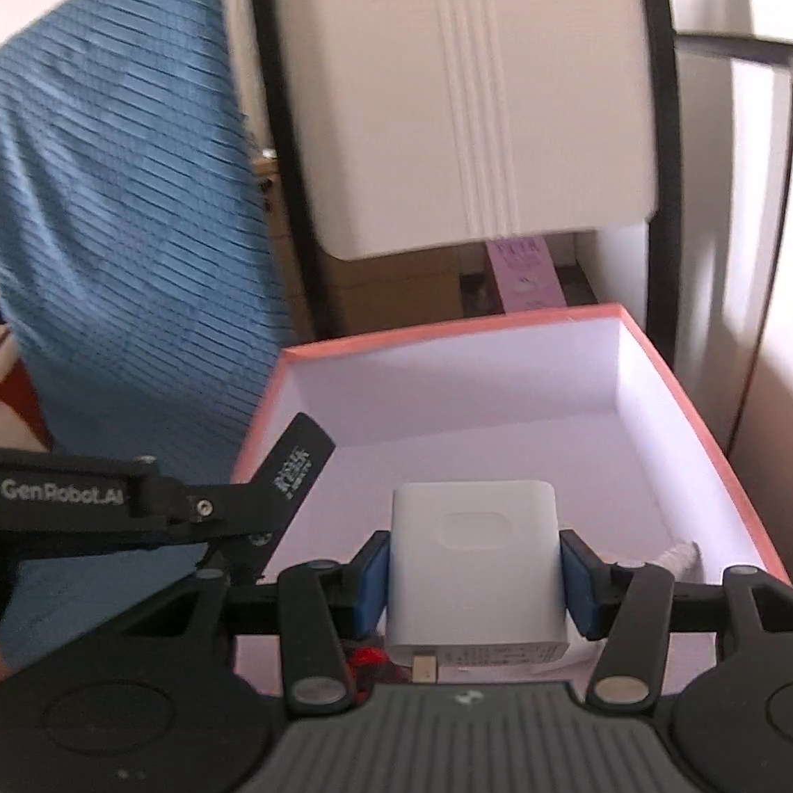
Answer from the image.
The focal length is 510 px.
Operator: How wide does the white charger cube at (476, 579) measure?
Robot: 3.9 centimetres.
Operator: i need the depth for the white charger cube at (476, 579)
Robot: 11.1 centimetres.
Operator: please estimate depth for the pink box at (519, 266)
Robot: 116.2 centimetres.
